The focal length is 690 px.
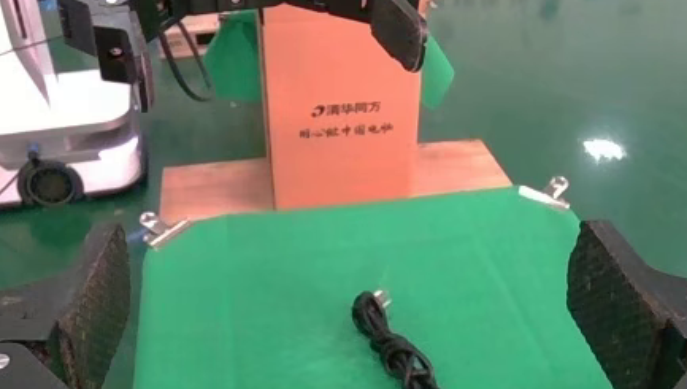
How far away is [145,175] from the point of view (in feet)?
8.109

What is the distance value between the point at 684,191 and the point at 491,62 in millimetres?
1004

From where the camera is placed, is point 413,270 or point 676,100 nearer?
point 413,270

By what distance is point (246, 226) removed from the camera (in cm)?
96.7

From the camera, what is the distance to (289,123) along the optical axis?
1.879m

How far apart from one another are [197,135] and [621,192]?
153.9 cm

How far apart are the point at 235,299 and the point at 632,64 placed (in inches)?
94.62

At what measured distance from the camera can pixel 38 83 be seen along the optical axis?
2.109 meters

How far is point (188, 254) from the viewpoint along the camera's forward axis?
912mm

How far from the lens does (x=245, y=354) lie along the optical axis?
0.761 metres

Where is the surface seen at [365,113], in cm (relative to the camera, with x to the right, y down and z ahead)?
(5.7, -21.9, 189.3)

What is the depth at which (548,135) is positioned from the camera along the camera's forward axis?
7.752ft

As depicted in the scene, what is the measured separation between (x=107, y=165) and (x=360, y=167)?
3.025 feet

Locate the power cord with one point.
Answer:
(405, 364)

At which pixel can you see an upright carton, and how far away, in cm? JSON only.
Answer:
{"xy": [337, 91], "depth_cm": 184.1}

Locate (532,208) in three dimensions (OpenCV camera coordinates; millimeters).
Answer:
(265, 21, 992)

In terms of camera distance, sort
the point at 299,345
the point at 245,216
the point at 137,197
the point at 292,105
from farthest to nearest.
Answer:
the point at 137,197 → the point at 292,105 → the point at 245,216 → the point at 299,345

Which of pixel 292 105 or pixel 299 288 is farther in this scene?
pixel 292 105

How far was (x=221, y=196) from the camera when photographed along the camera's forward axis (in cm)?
234.2
